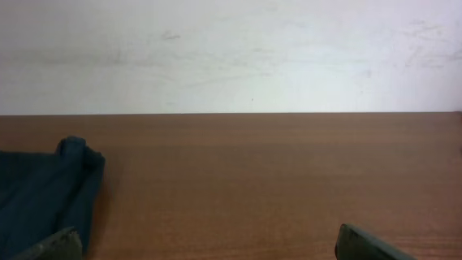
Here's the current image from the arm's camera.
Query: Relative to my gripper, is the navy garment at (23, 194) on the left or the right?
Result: left
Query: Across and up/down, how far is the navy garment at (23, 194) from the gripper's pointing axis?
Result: left: 202 mm, then down: 98 mm
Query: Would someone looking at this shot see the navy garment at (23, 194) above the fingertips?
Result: yes
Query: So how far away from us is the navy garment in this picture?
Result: 282 mm
